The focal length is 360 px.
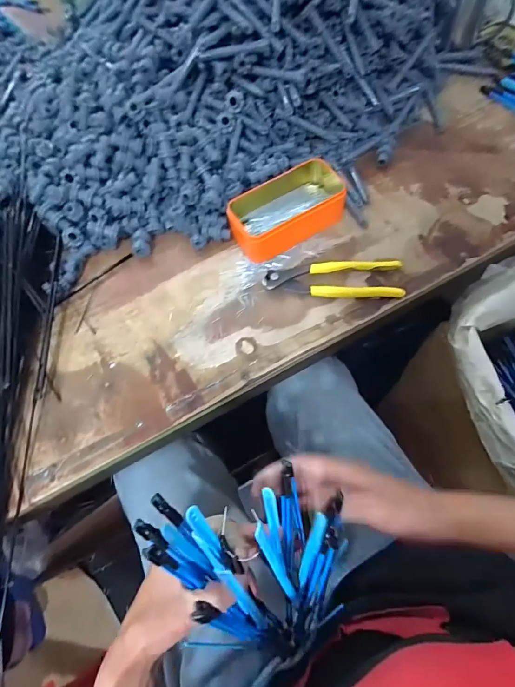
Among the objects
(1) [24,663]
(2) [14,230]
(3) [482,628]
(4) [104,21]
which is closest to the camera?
(3) [482,628]

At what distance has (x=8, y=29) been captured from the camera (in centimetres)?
70.8

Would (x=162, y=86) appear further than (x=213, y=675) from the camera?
Yes

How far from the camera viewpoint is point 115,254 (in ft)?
1.65

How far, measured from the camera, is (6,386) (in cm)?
40.3

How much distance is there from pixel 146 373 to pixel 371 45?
1.649ft

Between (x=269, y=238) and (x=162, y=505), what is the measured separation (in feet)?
1.07

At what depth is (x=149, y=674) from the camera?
30.3cm

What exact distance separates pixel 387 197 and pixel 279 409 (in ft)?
1.06

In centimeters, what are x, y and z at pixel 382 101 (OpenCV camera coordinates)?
(17.2, -33.4, 50.0)

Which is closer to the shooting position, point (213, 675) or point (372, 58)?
point (213, 675)

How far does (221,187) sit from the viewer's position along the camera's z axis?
0.47m

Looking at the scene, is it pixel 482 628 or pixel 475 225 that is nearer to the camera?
pixel 482 628

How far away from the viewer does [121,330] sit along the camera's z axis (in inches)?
17.75

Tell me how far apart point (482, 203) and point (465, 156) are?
0.09 meters

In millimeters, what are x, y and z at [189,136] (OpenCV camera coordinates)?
(-88, -269, 472)

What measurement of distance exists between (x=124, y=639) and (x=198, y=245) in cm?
41.2

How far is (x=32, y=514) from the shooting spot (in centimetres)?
39.1

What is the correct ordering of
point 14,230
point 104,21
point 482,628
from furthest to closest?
1. point 104,21
2. point 14,230
3. point 482,628

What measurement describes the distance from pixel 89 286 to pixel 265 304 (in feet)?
0.78

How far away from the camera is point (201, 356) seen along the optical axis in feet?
1.41

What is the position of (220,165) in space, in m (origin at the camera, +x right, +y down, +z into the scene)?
(-0.050, -0.242, 0.493)

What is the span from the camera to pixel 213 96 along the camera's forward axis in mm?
485
